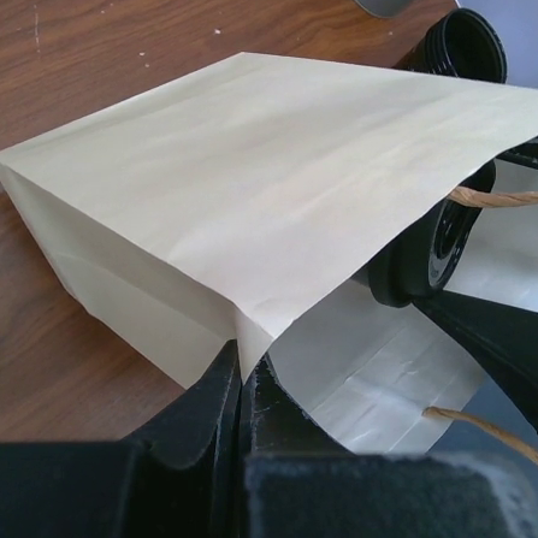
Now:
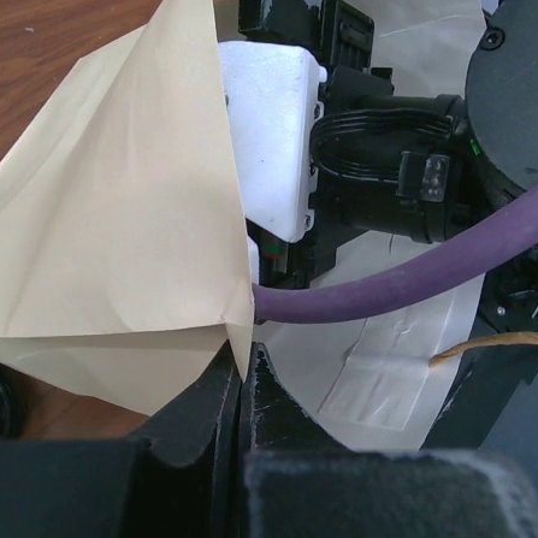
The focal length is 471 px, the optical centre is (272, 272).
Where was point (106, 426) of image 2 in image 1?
[54, 376]
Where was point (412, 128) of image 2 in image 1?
moved
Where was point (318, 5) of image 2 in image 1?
moved
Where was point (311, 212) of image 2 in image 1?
moved
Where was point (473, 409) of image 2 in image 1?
hidden
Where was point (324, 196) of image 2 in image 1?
moved
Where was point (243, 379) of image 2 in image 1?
on the gripper
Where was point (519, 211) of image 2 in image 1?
moved
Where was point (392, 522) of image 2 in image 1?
on the gripper
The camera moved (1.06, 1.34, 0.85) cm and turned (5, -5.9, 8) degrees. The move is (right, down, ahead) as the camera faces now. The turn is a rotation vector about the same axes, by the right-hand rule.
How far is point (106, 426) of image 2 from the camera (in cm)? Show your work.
Same point in image 1: (54, 376)
Lens distortion: small
With the camera's turn undone = (54, 376) rotated by (-5, 5.9, -8) degrees = (124, 441)
Parallax in x = 124 - 106 = 18 px
Pixels from centre = 124 - 272 = -148 px
Depth = (focal length × move right - pixels from centre × move ahead) / parallax = (471 × 1.06 - (-148) × 0.85) / 18 = (499.26 - (-125.8)) / 18 = 625.06 / 18 = 34.7 cm
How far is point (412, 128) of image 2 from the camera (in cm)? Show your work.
Same point in image 1: it moved, so can't triangulate
Estimated depth ≈ 17.2 cm
